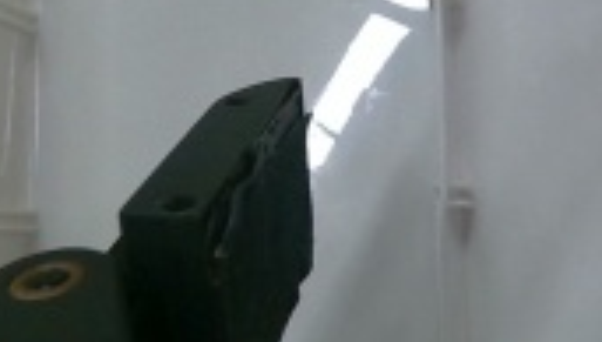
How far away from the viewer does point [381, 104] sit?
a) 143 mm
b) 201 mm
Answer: a
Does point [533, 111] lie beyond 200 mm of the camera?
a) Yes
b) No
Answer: b
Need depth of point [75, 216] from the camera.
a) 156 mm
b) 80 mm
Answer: a
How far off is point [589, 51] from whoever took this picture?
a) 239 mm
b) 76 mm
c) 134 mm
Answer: c
